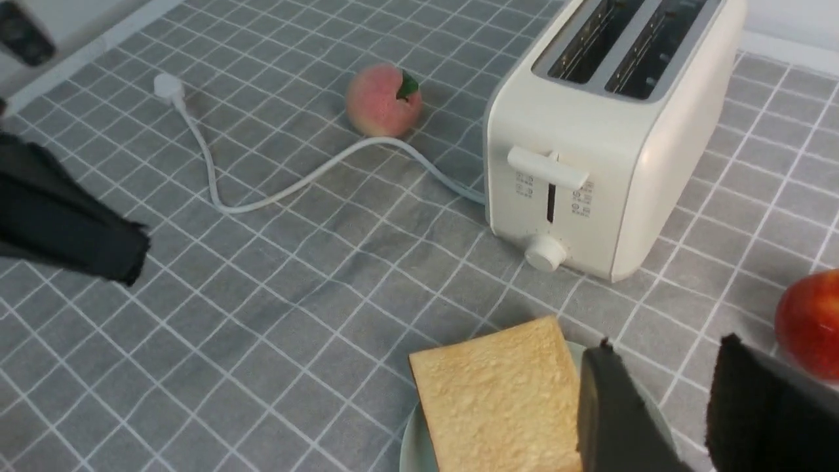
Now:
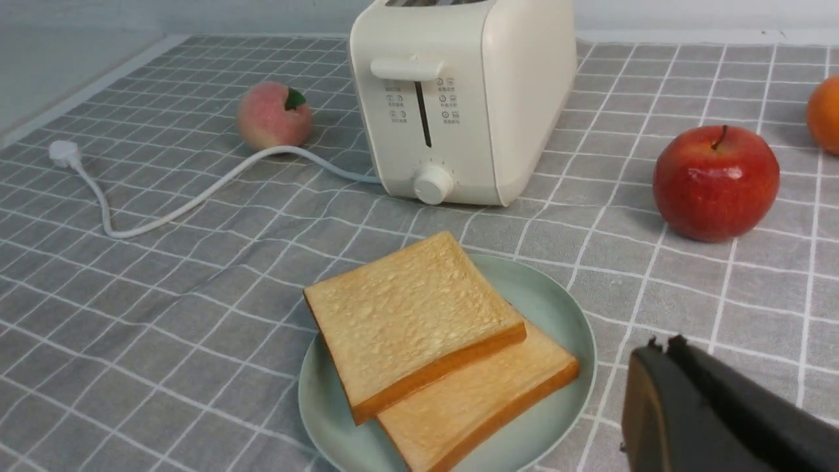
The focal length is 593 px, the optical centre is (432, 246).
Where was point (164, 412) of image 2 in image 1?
[276, 439]
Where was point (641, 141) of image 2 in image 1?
[771, 216]
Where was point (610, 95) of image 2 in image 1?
[748, 137]
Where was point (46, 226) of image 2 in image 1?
[153, 175]
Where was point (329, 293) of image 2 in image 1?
[432, 367]
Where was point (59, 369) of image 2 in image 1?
[180, 363]
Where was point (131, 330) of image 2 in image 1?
[243, 335]
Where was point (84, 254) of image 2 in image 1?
[193, 222]
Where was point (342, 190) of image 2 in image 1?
[446, 208]
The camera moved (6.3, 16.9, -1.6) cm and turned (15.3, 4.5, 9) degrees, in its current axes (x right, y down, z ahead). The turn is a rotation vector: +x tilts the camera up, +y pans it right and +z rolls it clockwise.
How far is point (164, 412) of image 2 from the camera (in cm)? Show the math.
In image 1: (276, 439)
Lens distortion: small
Corrected for the turn = (276, 439) rotated by (-15.3, -4.5, -9) degrees = (250, 675)
Parallax in y = 675 - 412 = 263 px
Pixels from centre = 675 - 246 = 429 px
Depth = (focal length × move down - pixels from centre × move ahead) / parallax = (593 × 16.9 - 429 × (-1.6)) / 263 = (10021.7 - (-686.4)) / 263 = 10708.1 / 263 = 40.7 cm
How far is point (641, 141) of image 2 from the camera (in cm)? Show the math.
In image 1: (771, 216)
Lens distortion: small
Corrected for the turn = (771, 216) rotated by (-15.3, -4.5, -9) degrees = (719, 325)
Parallax in y = 325 - 141 = 184 px
Pixels from centre = 325 - 246 = 79 px
Depth = (focal length × move down - pixels from centre × move ahead) / parallax = (593 × 16.9 - 79 × (-1.6)) / 184 = (10021.7 - (-126.4)) / 184 = 10148.1 / 184 = 55.2 cm
